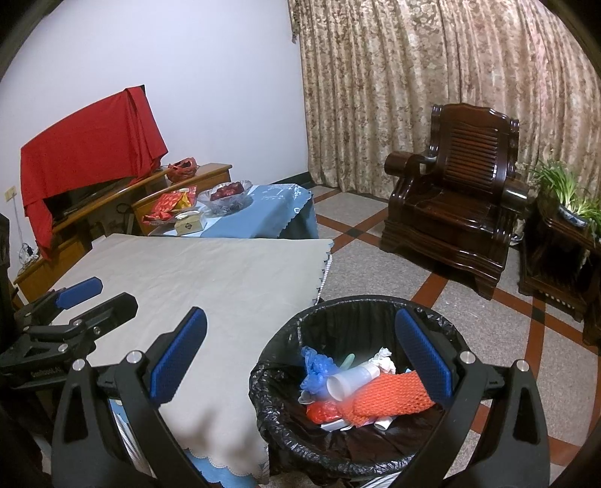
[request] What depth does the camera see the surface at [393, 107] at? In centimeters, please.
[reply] 165.5 centimeters
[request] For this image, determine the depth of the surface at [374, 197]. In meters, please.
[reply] 2.232 meters
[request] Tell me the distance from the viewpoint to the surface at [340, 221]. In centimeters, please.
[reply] 186.8 centimeters
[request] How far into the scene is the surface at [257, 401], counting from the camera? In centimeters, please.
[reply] 26.3 centimeters
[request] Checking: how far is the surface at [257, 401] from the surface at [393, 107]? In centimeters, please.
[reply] 219.6 centimeters
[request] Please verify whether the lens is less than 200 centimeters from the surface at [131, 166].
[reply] yes
